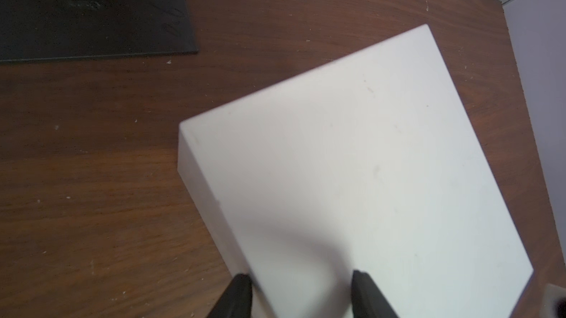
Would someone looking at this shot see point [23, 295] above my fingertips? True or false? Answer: False
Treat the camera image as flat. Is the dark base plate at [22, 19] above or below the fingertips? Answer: Above
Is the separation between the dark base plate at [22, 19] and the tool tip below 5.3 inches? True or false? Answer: False
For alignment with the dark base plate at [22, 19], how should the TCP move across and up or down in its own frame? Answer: 7.8 inches to the left and 3.2 inches up
